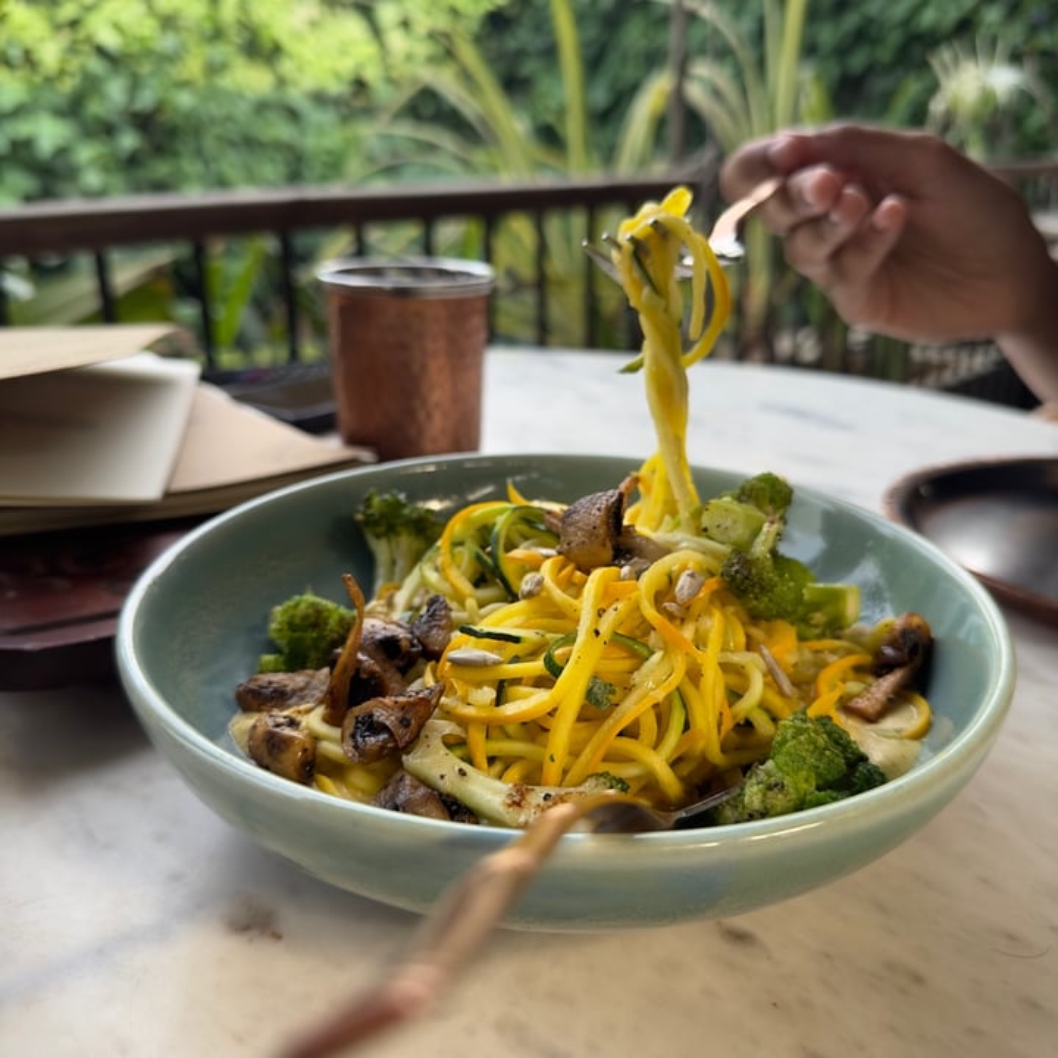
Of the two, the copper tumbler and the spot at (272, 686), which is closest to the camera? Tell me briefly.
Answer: the spot at (272, 686)
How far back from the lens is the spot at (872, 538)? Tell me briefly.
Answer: I'd estimate 60.0 centimetres.
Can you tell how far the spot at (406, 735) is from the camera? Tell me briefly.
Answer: 48.2 centimetres or so.
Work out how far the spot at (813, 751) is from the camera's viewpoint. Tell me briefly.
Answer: Depth: 46.4 centimetres.
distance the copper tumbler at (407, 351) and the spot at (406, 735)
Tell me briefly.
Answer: Roughly 29.0 centimetres in a straight line.
